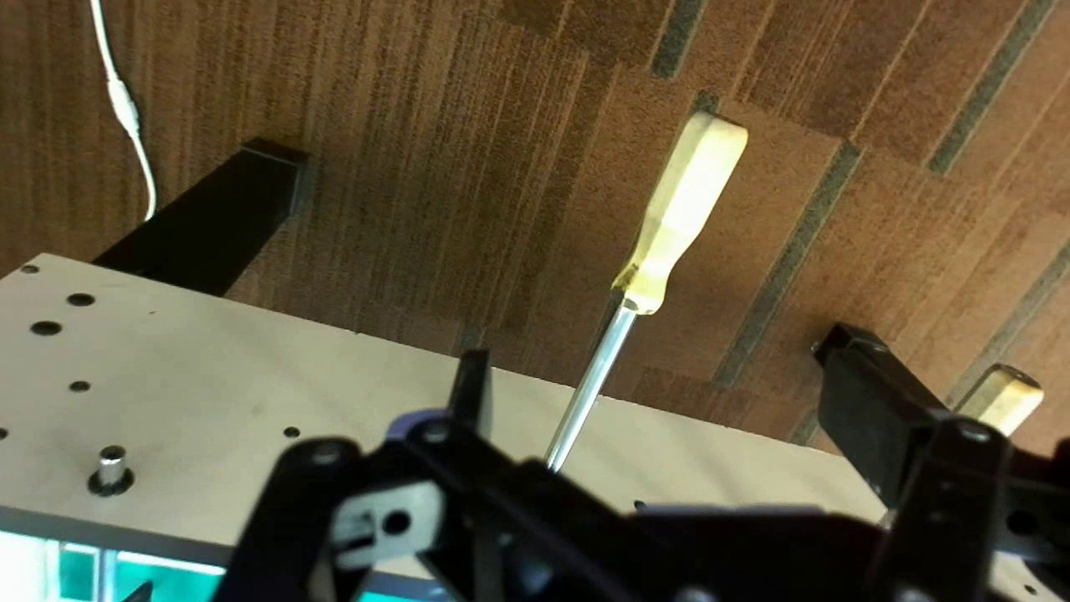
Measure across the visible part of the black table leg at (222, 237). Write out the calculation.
True size ~ 13.9 cm
Endpoints: (187, 190), (246, 268)
Size in pixels = sqrt((246 - 187)**2 + (268 - 190)**2) = 98 px
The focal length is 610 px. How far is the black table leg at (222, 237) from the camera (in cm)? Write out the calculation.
Distance from the camera = focal length * true size / size in pixels = 610 * 13.9 / 98 = 86.5 cm
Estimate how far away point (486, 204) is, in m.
1.203
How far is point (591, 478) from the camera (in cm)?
61.5
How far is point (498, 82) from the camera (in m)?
1.098
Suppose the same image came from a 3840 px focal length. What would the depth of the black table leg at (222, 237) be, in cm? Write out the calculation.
Distance from the camera = focal length * true size / size in pixels = 3840 * 13.9 / 98 = 544.7 cm
